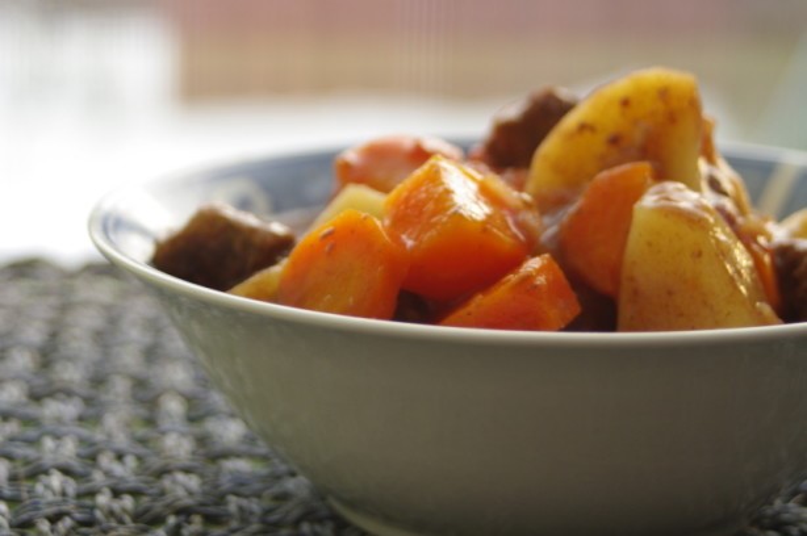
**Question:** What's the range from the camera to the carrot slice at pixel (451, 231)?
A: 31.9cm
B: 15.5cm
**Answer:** A

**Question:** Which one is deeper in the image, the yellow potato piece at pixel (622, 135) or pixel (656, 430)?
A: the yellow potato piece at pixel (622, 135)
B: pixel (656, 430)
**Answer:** A

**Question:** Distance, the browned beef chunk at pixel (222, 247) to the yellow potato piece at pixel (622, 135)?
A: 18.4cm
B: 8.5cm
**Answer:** B

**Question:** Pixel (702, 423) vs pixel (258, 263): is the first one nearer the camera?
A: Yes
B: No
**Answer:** A

